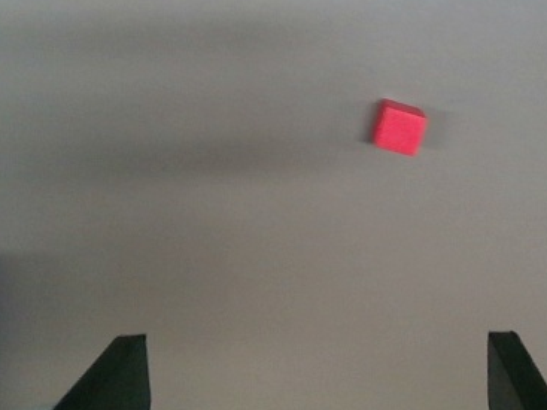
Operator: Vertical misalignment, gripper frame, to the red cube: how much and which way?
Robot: up: 3 centimeters
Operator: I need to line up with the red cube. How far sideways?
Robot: right: 5 centimeters
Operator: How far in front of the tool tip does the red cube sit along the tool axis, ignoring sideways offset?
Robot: 32 centimeters
